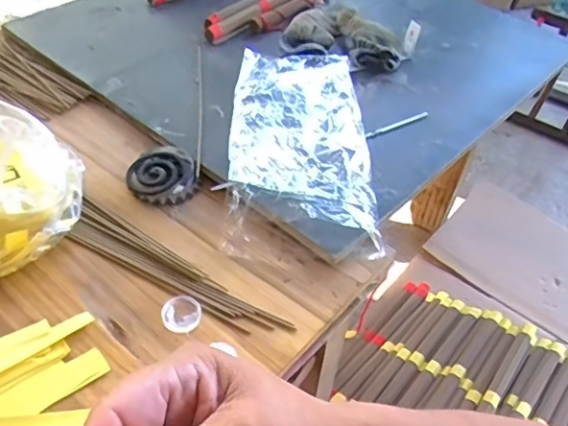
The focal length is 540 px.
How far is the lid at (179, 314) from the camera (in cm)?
53.2
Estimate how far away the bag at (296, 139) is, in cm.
70.0
